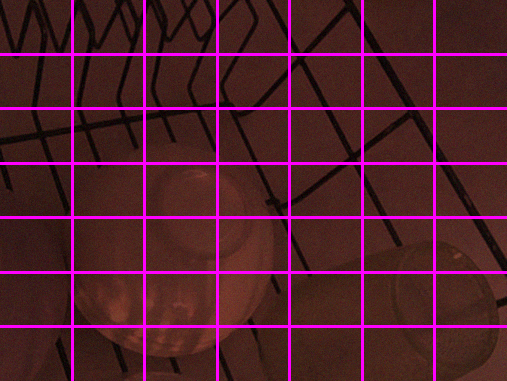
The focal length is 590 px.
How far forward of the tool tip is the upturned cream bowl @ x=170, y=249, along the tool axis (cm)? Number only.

15.1

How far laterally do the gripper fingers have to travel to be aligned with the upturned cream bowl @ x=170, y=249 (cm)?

left: 4.3

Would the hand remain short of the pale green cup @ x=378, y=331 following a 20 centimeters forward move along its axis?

No

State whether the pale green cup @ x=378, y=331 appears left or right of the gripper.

right

